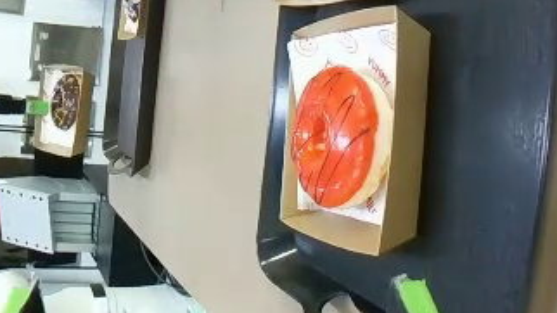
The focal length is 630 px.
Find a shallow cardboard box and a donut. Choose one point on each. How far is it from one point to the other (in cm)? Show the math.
Shallow cardboard box: pixel (360, 237), depth ≈ 37.0 cm
Donut: pixel (341, 144), depth ≈ 38.9 cm
Offset across the image ≈ 5.7 cm
Depth offset = 38.9 - 37.0 = 1.9 cm
Distance = √(offset across the image² + depth offset²) = √(5.7² + 1.9²) = 6.0 cm
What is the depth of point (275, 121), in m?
0.513
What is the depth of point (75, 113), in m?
1.023
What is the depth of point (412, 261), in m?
0.365
